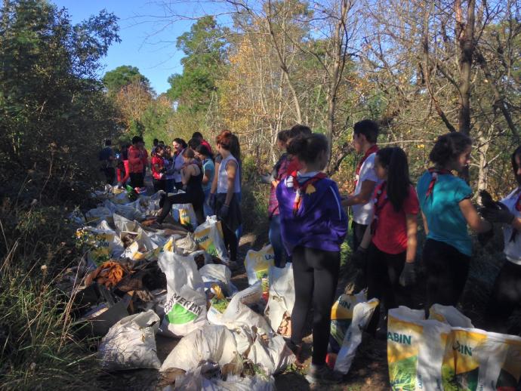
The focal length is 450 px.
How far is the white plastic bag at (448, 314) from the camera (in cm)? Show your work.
Endpoints: (429, 309), (473, 325)
Physical size ≈ 29.0 cm
Size in the image = sqrt((473 - 429)^2 + (325 - 309)^2) = 47 px
Distance from the camera = focal length * physical size / size in the image = 450 * 29.0 / 47 = 277.7 cm
